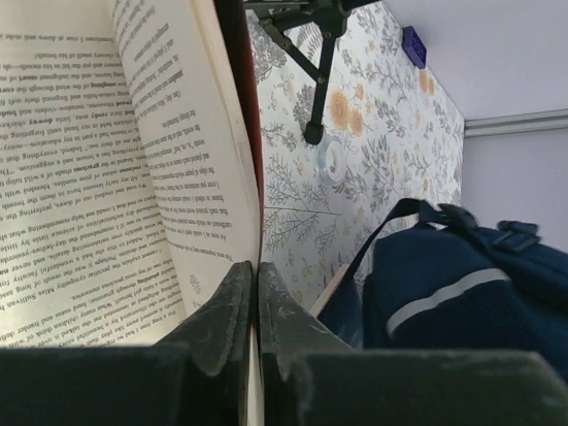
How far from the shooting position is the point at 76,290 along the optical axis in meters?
0.231

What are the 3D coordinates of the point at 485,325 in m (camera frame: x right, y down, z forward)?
(0.134, 0.075, 0.301)

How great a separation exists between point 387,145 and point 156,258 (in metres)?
0.393

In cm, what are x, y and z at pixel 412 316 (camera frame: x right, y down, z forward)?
(9.2, 7.4, 32.2)

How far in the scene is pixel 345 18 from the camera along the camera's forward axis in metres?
0.323

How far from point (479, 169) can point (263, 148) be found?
0.670 m

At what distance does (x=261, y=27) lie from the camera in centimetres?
36.0

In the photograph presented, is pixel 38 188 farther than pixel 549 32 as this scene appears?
No

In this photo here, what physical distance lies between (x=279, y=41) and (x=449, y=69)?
0.464m

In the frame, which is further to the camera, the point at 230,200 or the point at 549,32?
the point at 549,32

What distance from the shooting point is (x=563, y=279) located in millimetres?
318

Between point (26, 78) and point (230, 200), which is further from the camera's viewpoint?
point (26, 78)

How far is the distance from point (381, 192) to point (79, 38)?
413 mm

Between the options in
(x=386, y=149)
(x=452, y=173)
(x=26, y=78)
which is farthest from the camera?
(x=452, y=173)

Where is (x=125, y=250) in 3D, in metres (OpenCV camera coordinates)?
(-0.092, 0.021, 0.251)

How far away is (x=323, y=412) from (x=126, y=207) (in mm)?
239

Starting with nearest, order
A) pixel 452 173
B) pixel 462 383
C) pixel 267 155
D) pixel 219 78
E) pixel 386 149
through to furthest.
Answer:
1. pixel 462 383
2. pixel 219 78
3. pixel 267 155
4. pixel 386 149
5. pixel 452 173

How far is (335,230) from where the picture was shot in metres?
0.463

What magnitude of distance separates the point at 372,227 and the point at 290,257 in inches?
7.03

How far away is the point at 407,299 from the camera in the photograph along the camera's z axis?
0.334 metres

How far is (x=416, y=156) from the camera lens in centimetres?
67.3

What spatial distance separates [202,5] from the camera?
0.135 meters

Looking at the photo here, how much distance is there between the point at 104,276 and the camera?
24.3 centimetres
